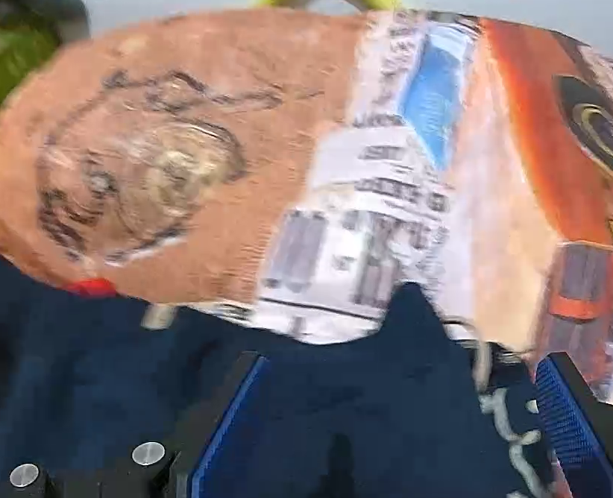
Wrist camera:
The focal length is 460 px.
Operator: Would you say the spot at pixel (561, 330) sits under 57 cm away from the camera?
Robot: yes
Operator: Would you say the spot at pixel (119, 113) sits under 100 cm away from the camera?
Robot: yes
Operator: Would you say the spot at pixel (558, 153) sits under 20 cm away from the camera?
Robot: no
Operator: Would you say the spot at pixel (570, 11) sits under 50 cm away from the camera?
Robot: no
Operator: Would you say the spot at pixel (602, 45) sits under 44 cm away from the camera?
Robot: no
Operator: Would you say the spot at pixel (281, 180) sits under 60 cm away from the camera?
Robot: yes
